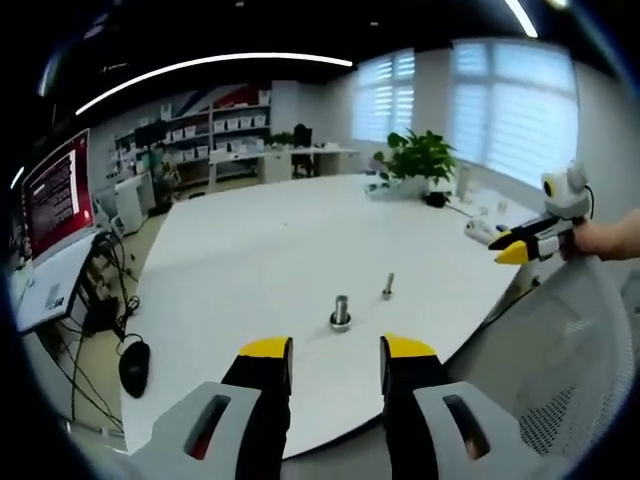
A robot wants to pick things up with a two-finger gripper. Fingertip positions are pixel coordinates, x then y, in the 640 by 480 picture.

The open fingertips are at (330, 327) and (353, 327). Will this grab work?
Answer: No

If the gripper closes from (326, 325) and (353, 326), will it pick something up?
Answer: No

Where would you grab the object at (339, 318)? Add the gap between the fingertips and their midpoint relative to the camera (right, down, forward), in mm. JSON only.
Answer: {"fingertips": [[328, 311], [353, 313]], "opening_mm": 40, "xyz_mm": [12, 110, 330]}

